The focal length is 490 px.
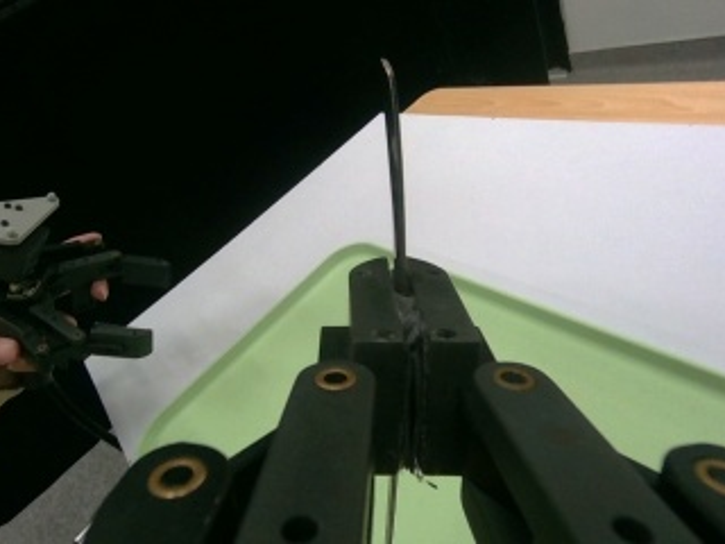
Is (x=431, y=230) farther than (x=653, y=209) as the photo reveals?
Yes

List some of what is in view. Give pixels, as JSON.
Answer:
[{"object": "handle", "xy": [395, 159]}]

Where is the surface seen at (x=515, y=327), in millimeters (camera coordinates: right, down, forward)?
(102, 37, 331)

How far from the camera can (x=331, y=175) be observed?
62.2 cm

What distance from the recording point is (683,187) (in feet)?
1.176

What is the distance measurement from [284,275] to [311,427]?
45.3 cm

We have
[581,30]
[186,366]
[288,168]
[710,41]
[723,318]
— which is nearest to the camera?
[723,318]

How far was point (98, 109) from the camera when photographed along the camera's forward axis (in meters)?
1.005

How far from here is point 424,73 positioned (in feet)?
4.952

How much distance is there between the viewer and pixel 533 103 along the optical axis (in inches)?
22.92

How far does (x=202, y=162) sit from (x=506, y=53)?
0.916 metres

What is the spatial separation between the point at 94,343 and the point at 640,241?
0.381 meters

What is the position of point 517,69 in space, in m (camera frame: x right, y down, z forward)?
(0.453, -0.594, 1.443)

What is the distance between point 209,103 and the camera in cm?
113.6

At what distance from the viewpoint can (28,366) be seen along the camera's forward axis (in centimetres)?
35.7

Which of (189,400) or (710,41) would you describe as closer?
(189,400)

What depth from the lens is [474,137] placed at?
0.538m

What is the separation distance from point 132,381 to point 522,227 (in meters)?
0.396
